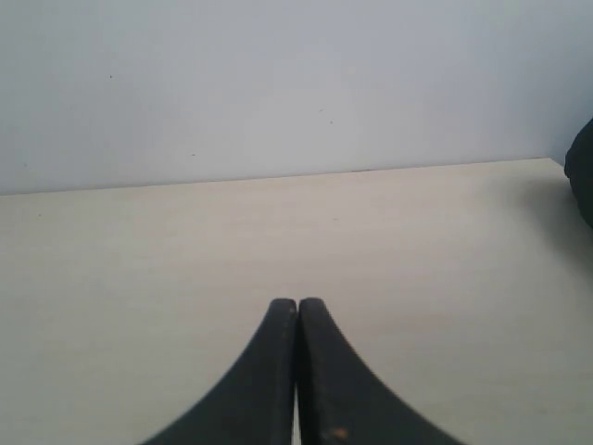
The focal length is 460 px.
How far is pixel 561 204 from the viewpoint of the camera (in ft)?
1.882

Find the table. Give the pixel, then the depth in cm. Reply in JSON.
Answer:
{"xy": [139, 260], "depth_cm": 51.2}

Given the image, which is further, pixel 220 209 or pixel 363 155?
pixel 363 155

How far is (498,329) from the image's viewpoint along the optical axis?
39.3 cm

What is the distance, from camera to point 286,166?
67.8 cm

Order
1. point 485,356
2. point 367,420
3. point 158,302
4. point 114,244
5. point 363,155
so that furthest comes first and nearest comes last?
1. point 363,155
2. point 114,244
3. point 158,302
4. point 485,356
5. point 367,420

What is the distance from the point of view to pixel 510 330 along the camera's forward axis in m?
0.391

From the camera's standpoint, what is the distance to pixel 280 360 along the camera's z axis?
0.085m

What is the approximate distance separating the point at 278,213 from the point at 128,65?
0.271 meters

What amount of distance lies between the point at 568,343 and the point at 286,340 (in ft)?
1.218

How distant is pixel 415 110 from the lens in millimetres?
641

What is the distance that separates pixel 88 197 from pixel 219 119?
21.9cm

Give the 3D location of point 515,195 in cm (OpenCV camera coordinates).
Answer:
(28.7, -1.4, 60.0)

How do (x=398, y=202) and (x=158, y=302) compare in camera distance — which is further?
(x=398, y=202)

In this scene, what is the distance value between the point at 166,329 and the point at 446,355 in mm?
242

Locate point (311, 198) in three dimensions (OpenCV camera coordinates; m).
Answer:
(0.022, -0.010, 0.617)

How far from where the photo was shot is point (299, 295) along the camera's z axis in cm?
44.5

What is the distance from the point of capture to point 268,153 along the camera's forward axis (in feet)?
2.181
